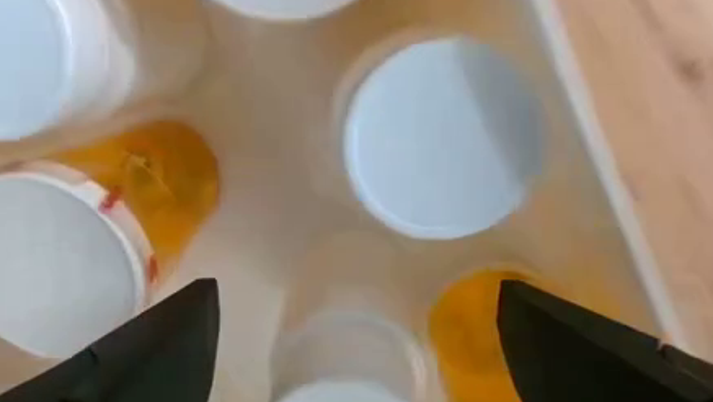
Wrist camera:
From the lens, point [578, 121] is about 7 inches away.
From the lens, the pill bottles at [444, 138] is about 4 inches away.
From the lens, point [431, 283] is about 7 inches away.
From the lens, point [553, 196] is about 7 inches away.
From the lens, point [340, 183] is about 7 inches away.
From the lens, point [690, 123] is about 7 inches away.
